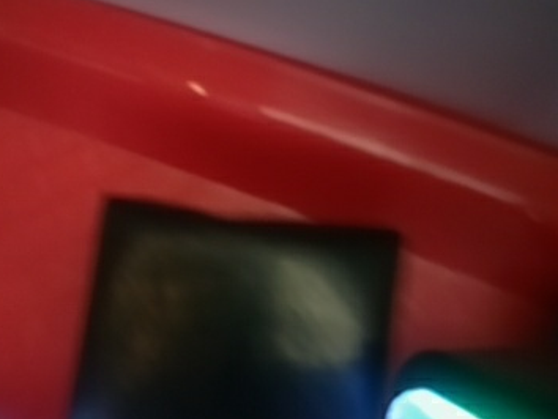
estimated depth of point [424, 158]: 3 inches
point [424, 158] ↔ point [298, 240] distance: 1 inch
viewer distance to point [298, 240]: 4 inches
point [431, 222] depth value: 4 inches
